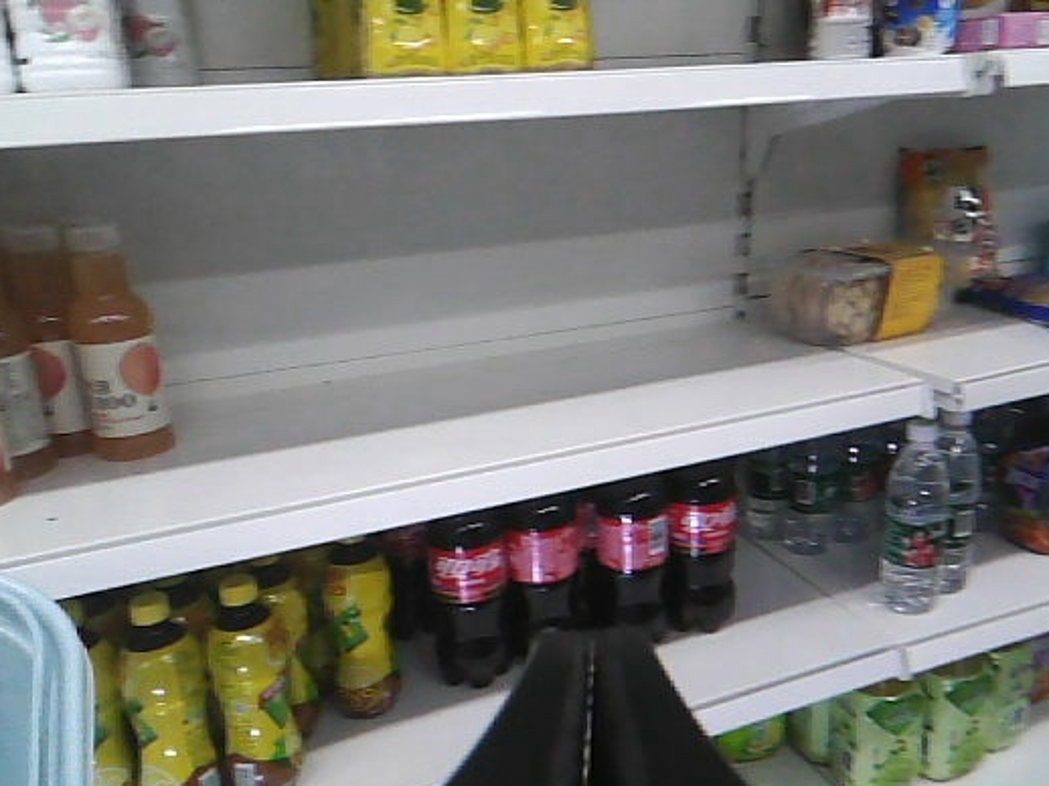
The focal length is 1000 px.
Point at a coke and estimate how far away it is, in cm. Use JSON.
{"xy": [703, 491], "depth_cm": 106.7}
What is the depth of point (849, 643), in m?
1.104
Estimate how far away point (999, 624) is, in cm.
114.1
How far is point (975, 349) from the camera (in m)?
1.078
